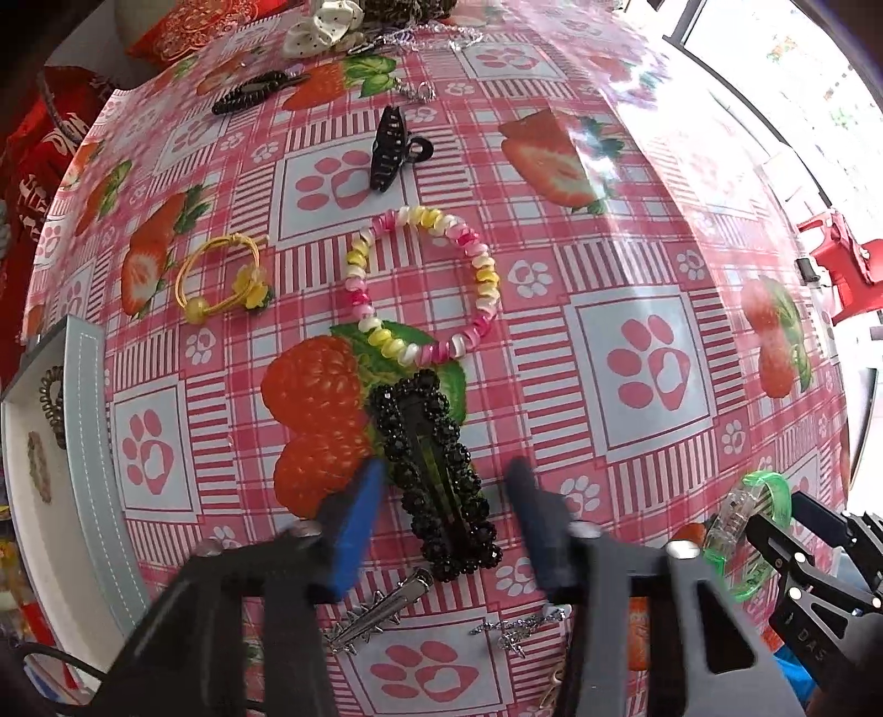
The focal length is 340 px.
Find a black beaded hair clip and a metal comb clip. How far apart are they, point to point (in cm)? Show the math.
Black beaded hair clip: pixel (442, 499), depth ≈ 11.8 cm
Metal comb clip: pixel (363, 621), depth ≈ 11.1 cm
Gap across the image ≈ 6.5 cm
Depth gap = 11.8 - 11.1 = 0.7 cm
Distance = sqrt(gap across the image^2 + depth gap^2) = sqrt(6.5^2 + 0.7^2) = 6.5 cm
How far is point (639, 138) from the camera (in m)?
0.16
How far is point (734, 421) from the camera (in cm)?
12.8
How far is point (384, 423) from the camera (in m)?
0.12
